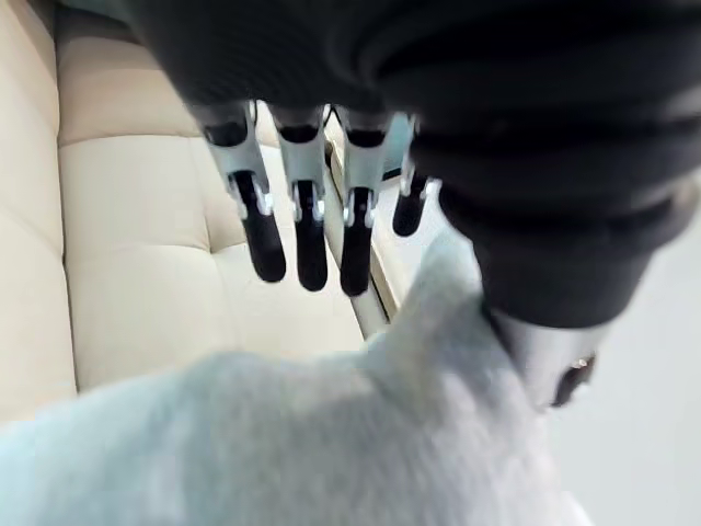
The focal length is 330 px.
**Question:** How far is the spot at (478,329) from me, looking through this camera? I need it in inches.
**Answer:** About 3.2in.

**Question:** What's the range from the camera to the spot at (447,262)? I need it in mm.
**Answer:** About 91mm.

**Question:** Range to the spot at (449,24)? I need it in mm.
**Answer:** About 45mm.

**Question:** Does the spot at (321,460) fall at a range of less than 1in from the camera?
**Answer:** No.

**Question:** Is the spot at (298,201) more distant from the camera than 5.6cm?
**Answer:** Yes.

